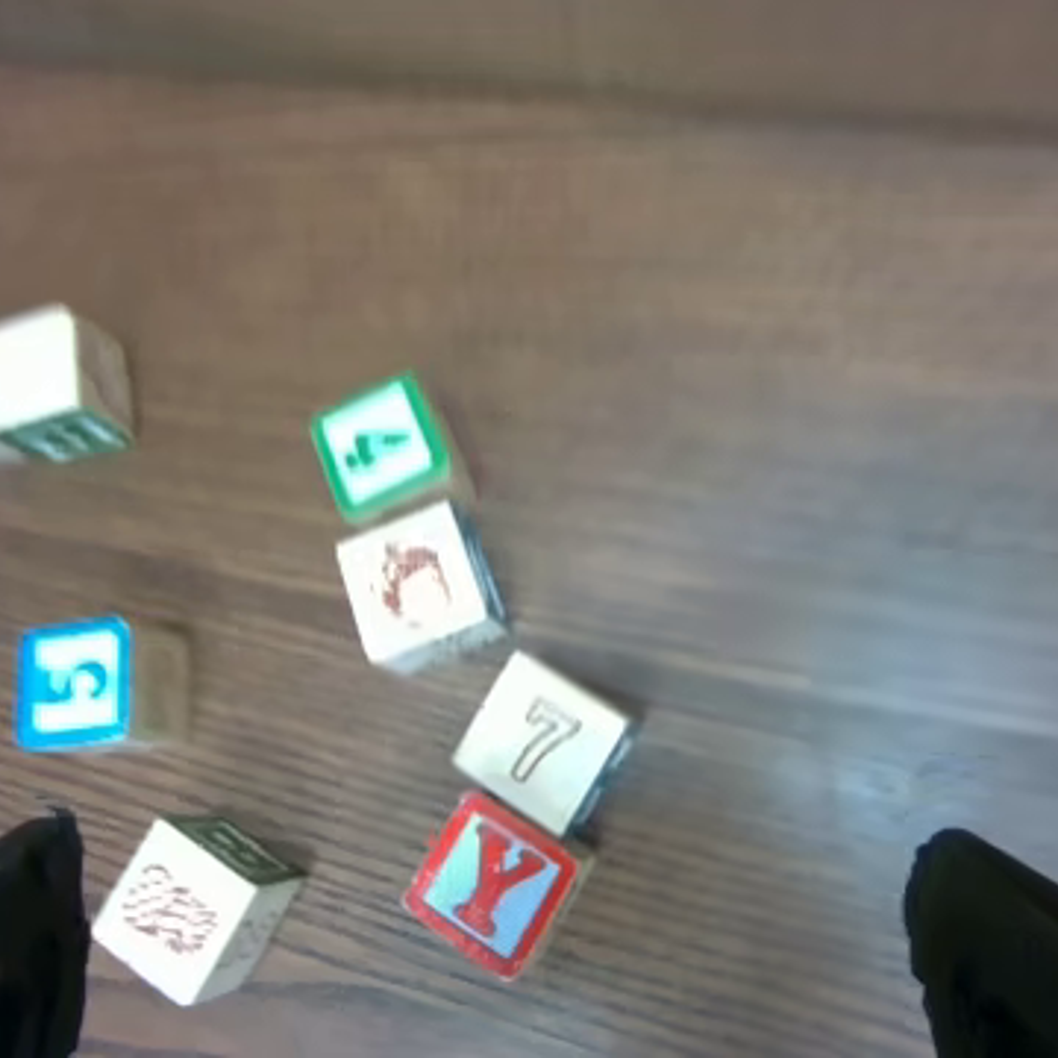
the red-edged cube at 501,877 grasp width: 30mm.
the red-edged cube at 501,877 depth: 203mm.
camera depth of the owl cube at 101,695: 235mm.
